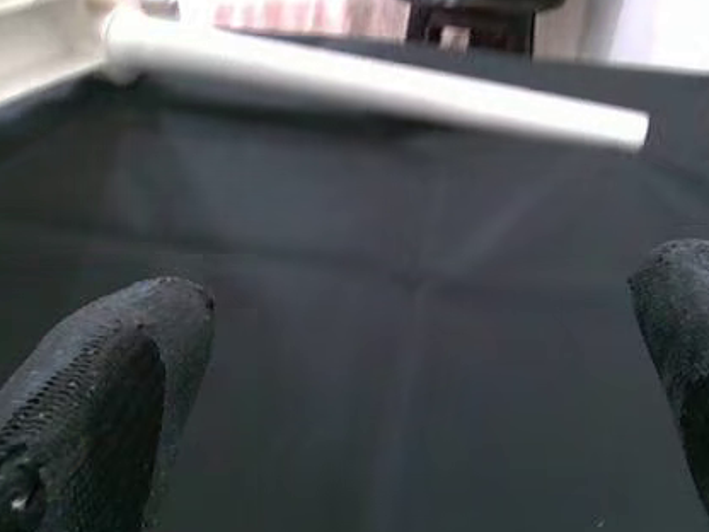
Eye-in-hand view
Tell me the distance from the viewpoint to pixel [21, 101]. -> 18.8 inches
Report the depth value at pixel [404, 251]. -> 13.2 inches
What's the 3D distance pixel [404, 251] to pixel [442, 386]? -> 3.7 inches
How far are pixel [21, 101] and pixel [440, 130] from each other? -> 11.4 inches
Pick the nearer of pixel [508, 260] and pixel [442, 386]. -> pixel [442, 386]
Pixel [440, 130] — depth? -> 18.1 inches
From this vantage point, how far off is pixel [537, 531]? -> 8.0 inches
